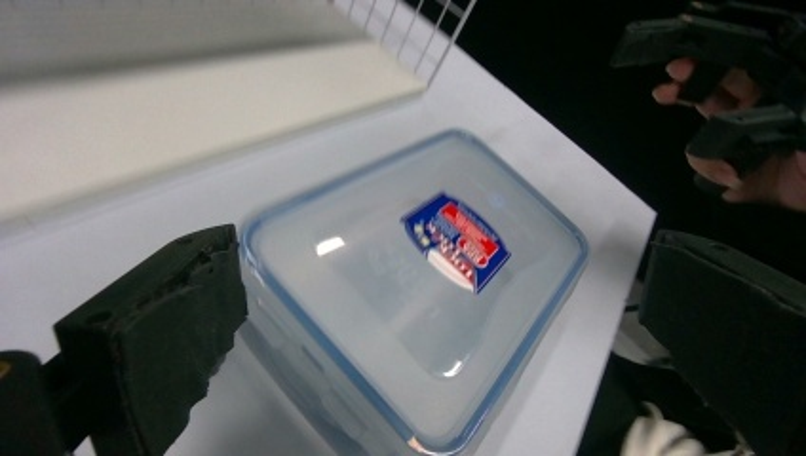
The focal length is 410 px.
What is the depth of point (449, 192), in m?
0.230
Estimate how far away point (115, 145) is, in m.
0.225
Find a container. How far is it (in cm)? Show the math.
Position in the image: (415, 263)
Opposite edges: (311, 193), (508, 390)
Size in the image = √((508 − 311)² + (390 − 193)²) = 279 px
Actual size ≈ 12.0 cm
Distance from the camera = focal length × actual size ÷ size in the image = 410 × 12.0 ÷ 279 = 17.6 cm
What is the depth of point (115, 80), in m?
0.253
